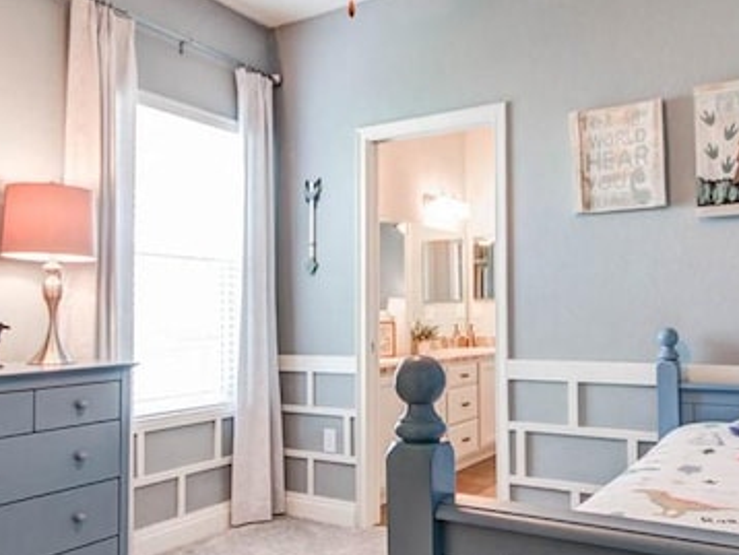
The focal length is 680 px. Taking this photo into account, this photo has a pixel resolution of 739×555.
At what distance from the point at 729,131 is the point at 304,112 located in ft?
7.39

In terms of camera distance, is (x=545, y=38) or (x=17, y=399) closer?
(x=17, y=399)

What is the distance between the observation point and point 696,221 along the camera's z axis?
8.72ft

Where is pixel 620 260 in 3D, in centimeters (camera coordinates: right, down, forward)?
(109, -7, 283)

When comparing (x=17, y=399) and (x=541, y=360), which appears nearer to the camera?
(x=17, y=399)

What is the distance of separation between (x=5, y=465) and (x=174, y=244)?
1471 millimetres

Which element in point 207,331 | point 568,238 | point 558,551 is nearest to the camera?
point 558,551

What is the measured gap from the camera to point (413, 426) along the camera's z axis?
3.45ft

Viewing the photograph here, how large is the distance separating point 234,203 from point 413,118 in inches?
42.3

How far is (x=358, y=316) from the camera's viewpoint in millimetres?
3631

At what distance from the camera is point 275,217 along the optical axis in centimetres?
397

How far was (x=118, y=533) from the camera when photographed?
2.55 meters

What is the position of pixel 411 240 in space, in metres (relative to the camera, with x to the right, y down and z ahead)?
(0.34, -0.28, 5.27)

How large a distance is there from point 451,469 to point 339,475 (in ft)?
8.81

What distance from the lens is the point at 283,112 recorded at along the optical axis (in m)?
3.99

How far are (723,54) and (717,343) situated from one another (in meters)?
1.16

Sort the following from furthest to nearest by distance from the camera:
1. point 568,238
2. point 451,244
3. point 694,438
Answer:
point 451,244
point 568,238
point 694,438

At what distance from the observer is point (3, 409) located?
224cm

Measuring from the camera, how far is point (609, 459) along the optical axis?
9.19 ft

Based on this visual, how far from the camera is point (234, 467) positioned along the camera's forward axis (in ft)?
11.8

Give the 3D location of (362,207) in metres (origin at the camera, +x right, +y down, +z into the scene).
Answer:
(-0.03, -0.37, 3.67)

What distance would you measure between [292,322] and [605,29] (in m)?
2.21
